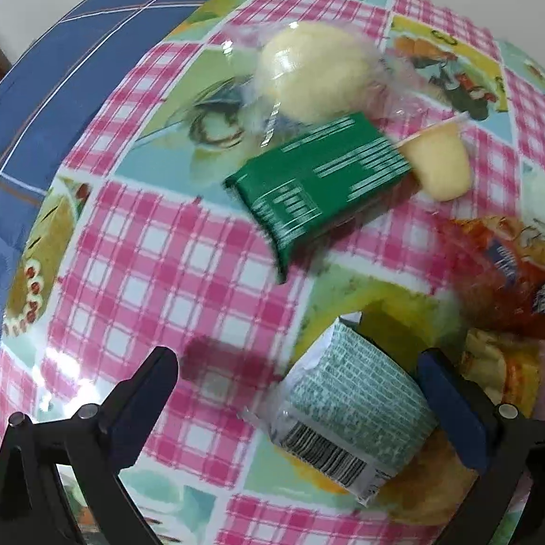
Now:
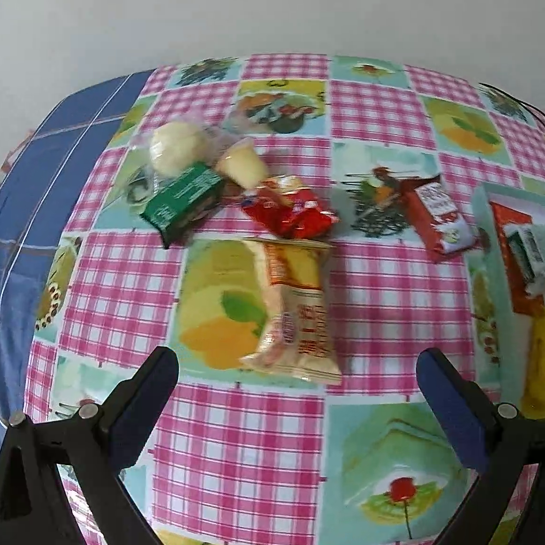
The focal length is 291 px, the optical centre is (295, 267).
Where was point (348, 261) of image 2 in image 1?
hidden
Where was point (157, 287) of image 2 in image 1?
[241, 341]
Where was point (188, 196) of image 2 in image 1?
[346, 180]
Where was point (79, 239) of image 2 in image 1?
[85, 189]
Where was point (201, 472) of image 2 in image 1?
out of view
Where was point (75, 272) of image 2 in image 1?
[71, 254]
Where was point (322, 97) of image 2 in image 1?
[501, 85]
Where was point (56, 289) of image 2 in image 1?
[37, 274]
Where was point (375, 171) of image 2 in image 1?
out of view
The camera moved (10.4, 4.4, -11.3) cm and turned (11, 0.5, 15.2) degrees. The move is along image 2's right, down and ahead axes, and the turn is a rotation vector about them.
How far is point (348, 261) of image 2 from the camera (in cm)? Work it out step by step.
In image 1: hidden, so can't triangulate
Depth by eye ≈ 23.3 cm
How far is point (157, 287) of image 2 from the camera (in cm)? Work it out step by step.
In image 1: (241, 341)
Lens distortion: too large to triangulate
Depth by eye ≈ 22.6 cm
